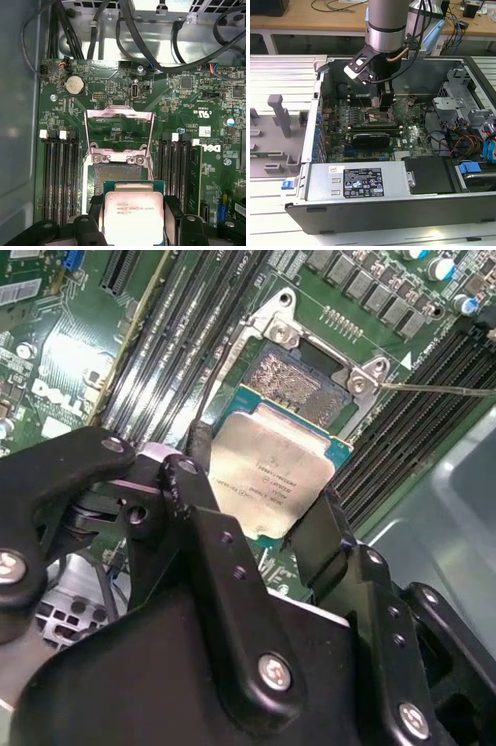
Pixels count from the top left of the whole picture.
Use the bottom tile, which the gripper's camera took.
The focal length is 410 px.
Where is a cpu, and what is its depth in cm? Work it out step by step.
Location: (274, 478)
Edges: (213, 436), (313, 500)
Size in the image = sqrt((313 - 213)**2 + (500 - 436)**2) = 119 px
Actual size ~ 4.3 cm
Distance = focal length * actual size / size in the image = 410 * 4.3 / 119 = 14.8 cm
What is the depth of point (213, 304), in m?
0.183
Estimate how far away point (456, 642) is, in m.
0.098
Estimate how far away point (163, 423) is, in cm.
21.4
